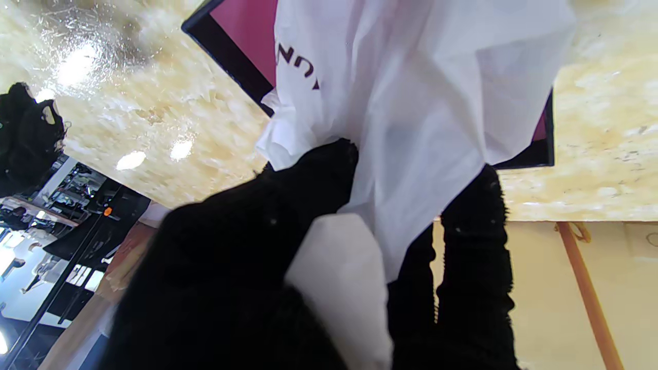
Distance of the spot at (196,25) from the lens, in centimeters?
roughly 12.1 cm
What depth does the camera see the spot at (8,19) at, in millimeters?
roughly 276 mm
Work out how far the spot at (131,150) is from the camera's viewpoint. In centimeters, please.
roughly 47.6 cm
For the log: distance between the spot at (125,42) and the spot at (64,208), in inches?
roughly 139.6 in
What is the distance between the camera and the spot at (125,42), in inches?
roughly 10.1 in
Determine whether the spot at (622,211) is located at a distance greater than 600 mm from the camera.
nope
